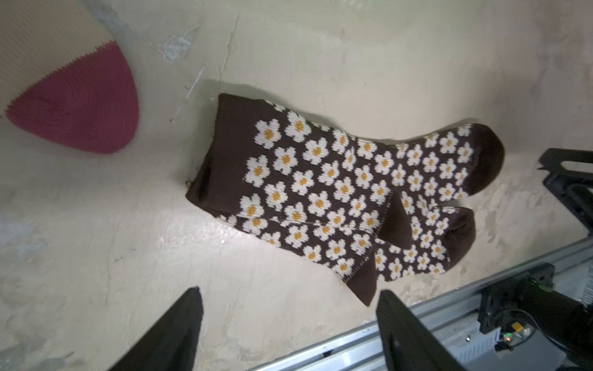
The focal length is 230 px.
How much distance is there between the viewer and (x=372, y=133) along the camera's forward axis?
206 mm

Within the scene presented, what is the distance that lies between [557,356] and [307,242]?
68.1cm

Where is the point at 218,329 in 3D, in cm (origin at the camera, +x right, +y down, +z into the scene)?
(-6.2, 10.7, 19.1)

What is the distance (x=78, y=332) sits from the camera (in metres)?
0.153

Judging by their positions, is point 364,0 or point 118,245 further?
point 364,0

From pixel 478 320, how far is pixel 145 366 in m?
0.447

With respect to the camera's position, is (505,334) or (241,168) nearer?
(241,168)

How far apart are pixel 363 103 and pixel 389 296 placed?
15.1 centimetres

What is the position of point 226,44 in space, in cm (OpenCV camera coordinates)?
(-4.6, -8.6, 14.6)

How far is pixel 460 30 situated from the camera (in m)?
0.219

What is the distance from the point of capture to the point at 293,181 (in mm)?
182

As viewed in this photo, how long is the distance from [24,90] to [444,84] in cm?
30.5

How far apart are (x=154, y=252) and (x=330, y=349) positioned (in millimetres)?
195

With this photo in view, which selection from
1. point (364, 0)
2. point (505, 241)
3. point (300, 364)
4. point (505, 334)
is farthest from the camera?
point (505, 334)

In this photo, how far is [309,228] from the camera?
0.204 meters

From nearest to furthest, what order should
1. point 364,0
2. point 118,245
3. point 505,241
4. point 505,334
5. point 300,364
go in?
point 118,245 → point 364,0 → point 300,364 → point 505,241 → point 505,334

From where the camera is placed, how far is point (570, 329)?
31.9 cm

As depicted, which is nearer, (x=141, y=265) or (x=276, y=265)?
(x=141, y=265)

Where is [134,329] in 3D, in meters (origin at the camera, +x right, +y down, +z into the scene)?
(-0.112, 0.093, 0.166)

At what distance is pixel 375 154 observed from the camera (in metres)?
0.211

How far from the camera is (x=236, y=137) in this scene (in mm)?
154

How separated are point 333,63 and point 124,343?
24.2 cm

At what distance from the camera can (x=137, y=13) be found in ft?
0.410
